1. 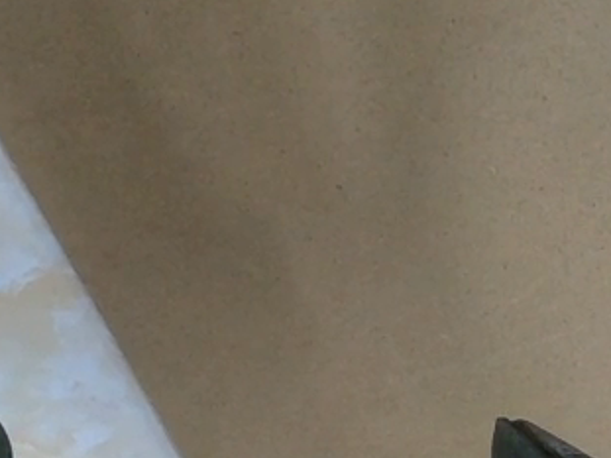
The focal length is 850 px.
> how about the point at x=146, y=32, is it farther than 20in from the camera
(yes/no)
No
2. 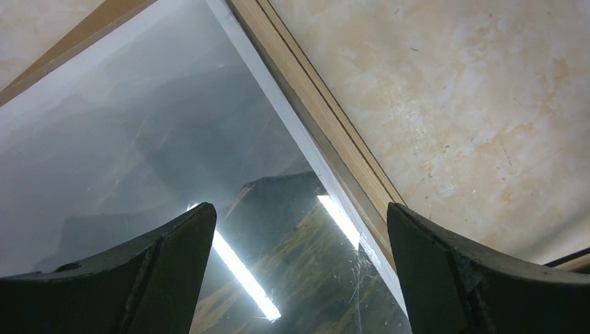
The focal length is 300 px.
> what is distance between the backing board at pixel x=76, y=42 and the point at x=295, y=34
6.5in
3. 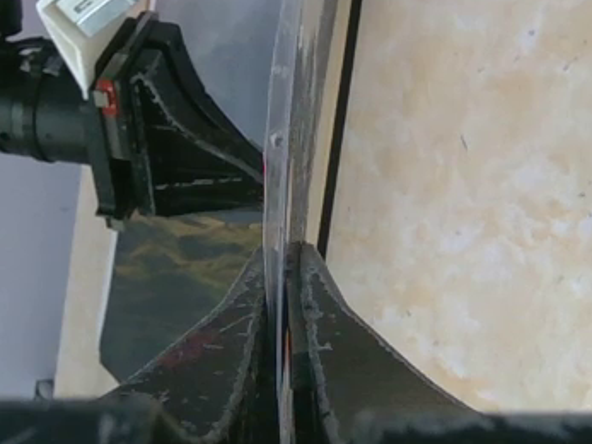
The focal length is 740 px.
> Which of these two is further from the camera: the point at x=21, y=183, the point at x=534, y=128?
The point at x=21, y=183
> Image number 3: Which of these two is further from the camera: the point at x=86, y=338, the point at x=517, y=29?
The point at x=86, y=338
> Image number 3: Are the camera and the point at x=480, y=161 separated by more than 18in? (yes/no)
No
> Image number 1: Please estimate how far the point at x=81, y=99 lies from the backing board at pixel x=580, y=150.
4.5in
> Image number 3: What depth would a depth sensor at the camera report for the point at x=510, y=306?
11.8in
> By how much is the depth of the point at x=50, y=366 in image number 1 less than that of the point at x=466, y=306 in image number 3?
4.3in
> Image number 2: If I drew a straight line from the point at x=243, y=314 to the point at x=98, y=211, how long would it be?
5.9in
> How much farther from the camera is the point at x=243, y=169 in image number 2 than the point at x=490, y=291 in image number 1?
1.4in
